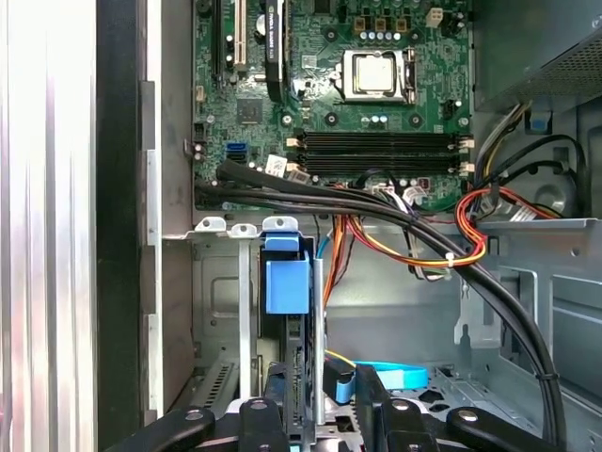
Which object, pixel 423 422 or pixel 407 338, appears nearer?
pixel 423 422

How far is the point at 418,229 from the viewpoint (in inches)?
10.55

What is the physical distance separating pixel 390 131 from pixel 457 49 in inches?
3.87

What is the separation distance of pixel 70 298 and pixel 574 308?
41.8cm

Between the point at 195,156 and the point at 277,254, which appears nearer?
the point at 277,254

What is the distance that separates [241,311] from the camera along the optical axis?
18.7 cm

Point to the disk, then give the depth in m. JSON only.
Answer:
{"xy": [298, 358], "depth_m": 0.190}

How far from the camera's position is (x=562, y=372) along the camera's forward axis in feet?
0.925

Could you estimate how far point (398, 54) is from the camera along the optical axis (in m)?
0.325

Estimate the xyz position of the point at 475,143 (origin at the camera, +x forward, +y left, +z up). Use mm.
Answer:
(341, -161, 80)

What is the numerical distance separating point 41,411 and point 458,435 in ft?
1.244

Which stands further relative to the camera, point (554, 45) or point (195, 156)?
point (195, 156)

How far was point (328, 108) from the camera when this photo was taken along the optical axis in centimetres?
32.8

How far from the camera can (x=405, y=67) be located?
32.7cm

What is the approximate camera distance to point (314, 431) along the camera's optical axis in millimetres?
198

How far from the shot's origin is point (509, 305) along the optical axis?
0.761ft

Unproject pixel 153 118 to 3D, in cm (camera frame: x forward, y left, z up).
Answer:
(17.2, 6.8, 5.2)

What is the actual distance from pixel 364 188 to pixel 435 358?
174 mm
